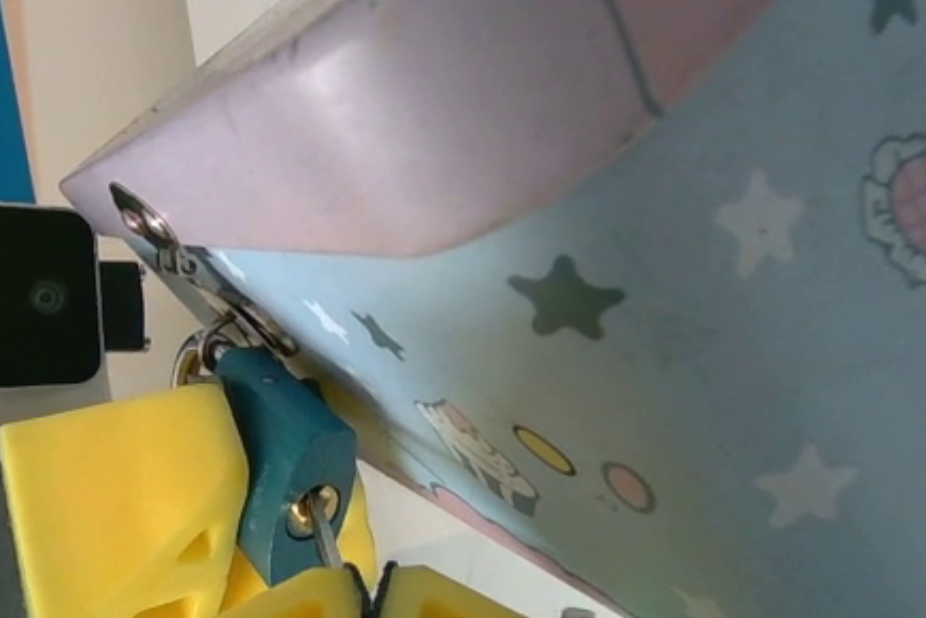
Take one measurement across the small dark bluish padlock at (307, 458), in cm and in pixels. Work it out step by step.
True size ~ 1.4 cm
Endpoints: (250, 466), (356, 452)
Size in pixels = sqrt((356 - 250)**2 + (466 - 452)**2) = 107 px
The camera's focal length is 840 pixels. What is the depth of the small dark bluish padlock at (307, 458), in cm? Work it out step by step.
Distance from the camera = focal length * true size / size in pixels = 840 * 1.4 / 107 = 11.0 cm
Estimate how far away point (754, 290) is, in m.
0.060
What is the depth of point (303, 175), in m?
0.064
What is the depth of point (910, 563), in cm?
6.5
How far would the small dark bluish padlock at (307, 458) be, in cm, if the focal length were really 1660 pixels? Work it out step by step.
Distance from the camera = focal length * true size / size in pixels = 1660 * 1.4 / 107 = 21.7 cm
